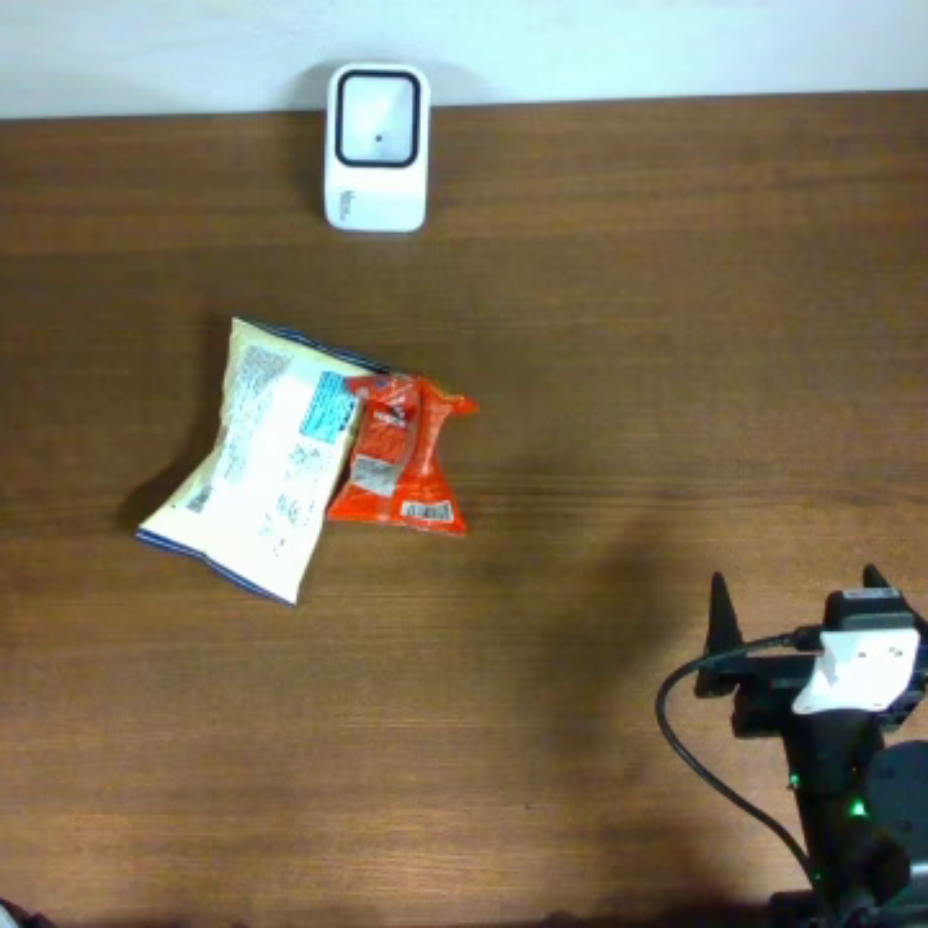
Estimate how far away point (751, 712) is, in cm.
71.7
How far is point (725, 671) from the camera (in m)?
0.716
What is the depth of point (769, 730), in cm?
74.0
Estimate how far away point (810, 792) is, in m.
0.691
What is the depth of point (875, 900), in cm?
61.0
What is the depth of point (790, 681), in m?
0.700
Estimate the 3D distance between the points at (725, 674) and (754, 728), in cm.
4.7
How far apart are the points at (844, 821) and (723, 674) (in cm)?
11.8
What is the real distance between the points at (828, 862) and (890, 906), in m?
0.044
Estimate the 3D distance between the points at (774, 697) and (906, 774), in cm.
10.7
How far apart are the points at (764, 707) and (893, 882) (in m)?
0.135
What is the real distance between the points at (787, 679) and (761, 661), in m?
0.018
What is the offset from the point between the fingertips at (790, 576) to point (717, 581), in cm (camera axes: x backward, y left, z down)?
0.9, 5.0, 0.2
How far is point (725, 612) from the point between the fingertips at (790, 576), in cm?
6.6
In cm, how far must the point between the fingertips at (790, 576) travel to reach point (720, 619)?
7.4
